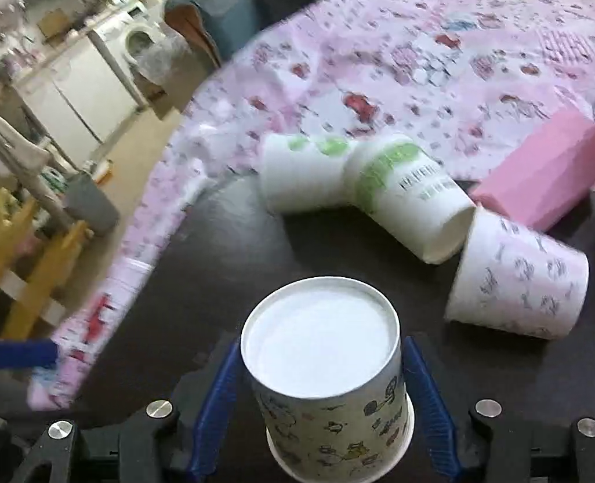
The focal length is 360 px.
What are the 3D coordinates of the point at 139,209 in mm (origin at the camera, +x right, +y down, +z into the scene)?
(-217, -45, 456)

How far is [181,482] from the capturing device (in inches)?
2.70

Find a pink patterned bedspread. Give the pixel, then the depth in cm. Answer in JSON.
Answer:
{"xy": [454, 55], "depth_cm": 41.0}

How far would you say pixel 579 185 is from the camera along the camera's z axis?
0.621 ft

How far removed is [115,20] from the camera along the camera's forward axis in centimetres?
210.8

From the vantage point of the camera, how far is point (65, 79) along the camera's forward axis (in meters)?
1.912

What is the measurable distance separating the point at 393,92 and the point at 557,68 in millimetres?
224

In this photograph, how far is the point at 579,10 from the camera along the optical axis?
1.300 feet

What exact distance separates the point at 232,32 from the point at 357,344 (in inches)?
22.71

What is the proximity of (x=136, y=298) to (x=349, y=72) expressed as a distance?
0.396 metres

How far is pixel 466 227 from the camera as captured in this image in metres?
0.212

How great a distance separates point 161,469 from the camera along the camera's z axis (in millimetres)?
62

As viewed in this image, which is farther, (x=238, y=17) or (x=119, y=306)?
(x=238, y=17)

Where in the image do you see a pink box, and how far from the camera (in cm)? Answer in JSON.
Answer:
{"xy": [541, 169], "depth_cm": 19.1}

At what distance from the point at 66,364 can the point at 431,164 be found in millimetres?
367

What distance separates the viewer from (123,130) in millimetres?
2396

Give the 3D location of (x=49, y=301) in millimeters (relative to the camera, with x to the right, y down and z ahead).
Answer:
(-1059, 243, 1233)

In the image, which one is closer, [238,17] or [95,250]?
[238,17]

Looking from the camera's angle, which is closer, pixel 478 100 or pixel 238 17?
pixel 478 100
